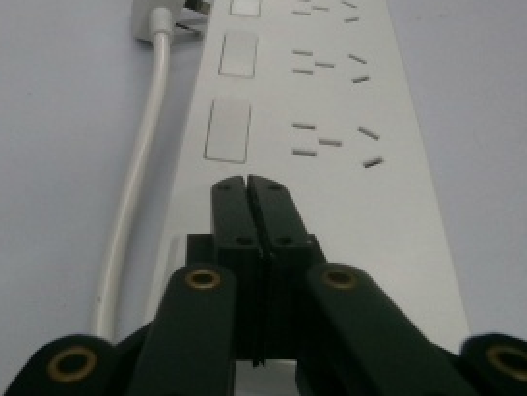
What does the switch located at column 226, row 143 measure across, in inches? 0.5 in
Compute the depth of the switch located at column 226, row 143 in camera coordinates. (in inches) 5.6 in
